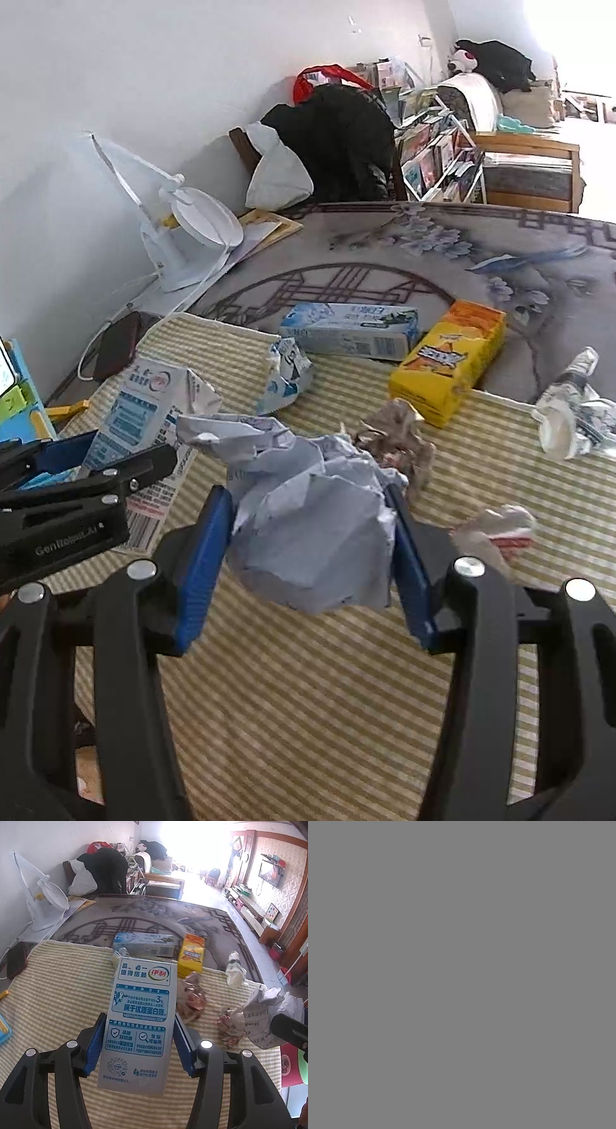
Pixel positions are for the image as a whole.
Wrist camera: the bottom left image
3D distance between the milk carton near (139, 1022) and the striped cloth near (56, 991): 10.4 in
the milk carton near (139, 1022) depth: 4.1 in
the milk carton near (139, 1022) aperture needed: 2.0 in
